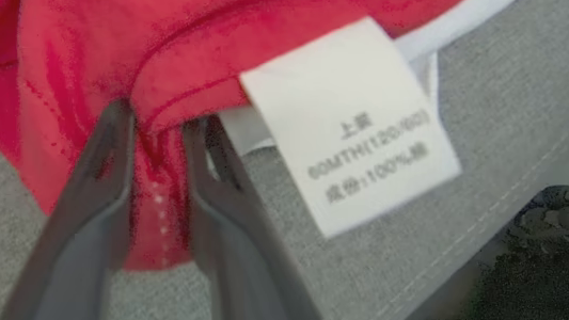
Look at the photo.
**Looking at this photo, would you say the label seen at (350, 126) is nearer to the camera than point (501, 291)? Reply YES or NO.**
YES

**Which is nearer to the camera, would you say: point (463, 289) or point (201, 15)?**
Point (201, 15), I think.

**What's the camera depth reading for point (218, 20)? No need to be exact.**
Roughly 96 millimeters.

